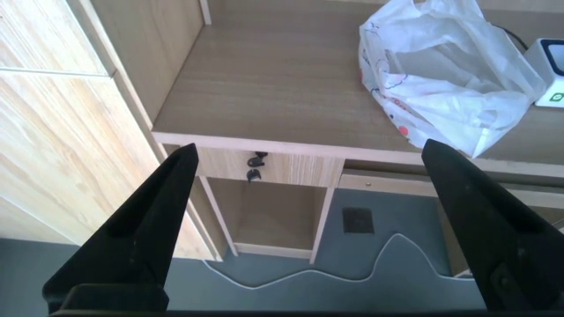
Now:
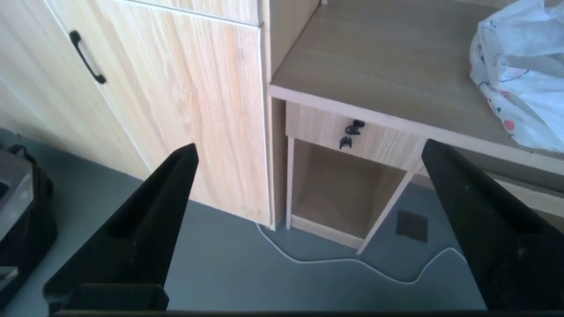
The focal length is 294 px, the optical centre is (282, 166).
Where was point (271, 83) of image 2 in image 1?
[153, 129]
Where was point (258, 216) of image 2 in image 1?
[198, 253]
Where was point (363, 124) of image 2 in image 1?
[266, 154]
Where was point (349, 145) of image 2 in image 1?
[258, 176]
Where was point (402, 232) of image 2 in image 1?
[349, 229]
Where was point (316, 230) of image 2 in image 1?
[264, 251]
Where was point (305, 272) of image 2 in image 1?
[261, 297]
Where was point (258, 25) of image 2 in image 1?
[109, 75]
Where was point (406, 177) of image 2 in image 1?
[328, 192]
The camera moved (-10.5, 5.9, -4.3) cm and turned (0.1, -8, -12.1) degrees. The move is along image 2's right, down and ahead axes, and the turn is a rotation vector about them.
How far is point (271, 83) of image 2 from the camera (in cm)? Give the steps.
In image 1: (153, 129)
Lens distortion: small
Corrected for the turn = (153, 129) rotated by (-0.1, 8, 12.1) degrees = (209, 110)
Disparity in x = 209 - 271 = -62 px
Pixels from centre = 209 - 282 = -73 px
Depth = (focal length * move right - pixels from centre * move ahead) / disparity = (294 * (-10.5) - (-73) * (-4.3)) / (-62) = (-3087 - 313.9) / (-62) = -3400.9 / (-62) = 54.9 cm
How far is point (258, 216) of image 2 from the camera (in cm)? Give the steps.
In image 1: (198, 253)
Lens distortion: small
Corrected for the turn = (198, 253) rotated by (-0.1, 8, 12.1) degrees = (225, 236)
Disparity in x = 225 - 258 = -33 px
Pixels from centre = 225 - 282 = -57 px
Depth = (focal length * move right - pixels from centre * move ahead) / disparity = (294 * (-10.5) - (-57) * (-4.3)) / (-33) = (-3087 - 245.1) / (-33) = -3332.1 / (-33) = 101.0 cm
